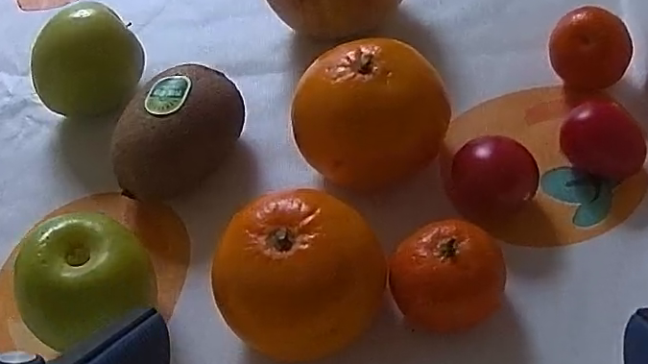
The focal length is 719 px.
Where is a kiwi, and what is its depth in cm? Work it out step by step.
Position in the image: (179, 129)
Opposite edges: (131, 196), (219, 71)
Size in the image = √((219 − 131)² + (196 − 71)²) = 153 px
Physical size ≈ 6.4 cm
Depth = focal length × physical size ÷ size in the image = 719 × 6.4 ÷ 153 = 30.1 cm
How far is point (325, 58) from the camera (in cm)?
27.8
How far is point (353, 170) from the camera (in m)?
0.270
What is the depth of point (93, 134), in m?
0.321
